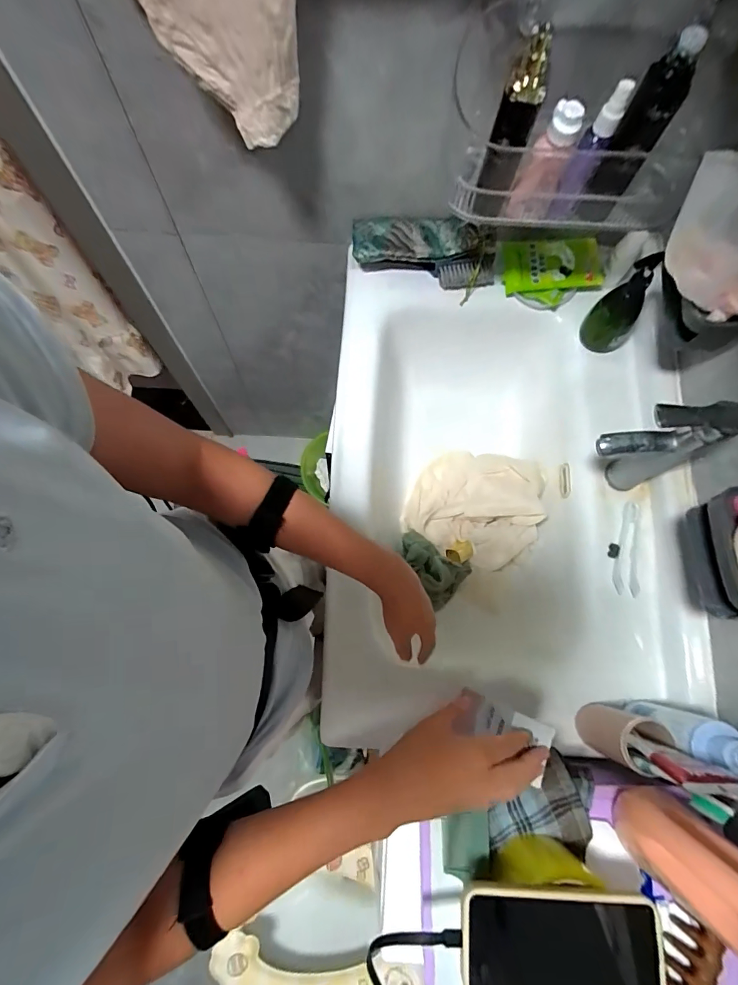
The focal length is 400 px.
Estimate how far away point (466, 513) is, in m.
0.636
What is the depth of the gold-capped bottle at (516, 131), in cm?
42.8
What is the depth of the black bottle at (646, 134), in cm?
42.6
